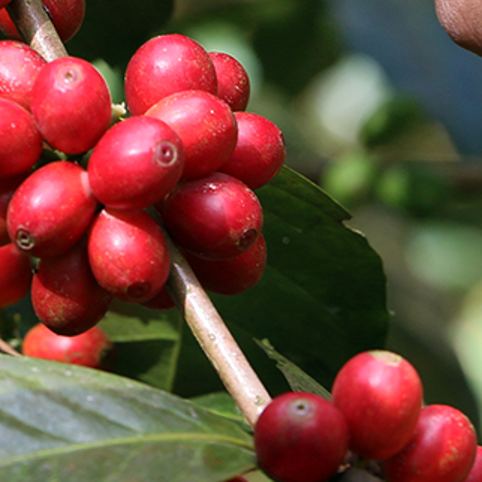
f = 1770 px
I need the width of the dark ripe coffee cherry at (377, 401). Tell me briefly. Close to 0.014m.
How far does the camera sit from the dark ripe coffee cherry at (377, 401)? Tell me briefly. 0.231m or so.
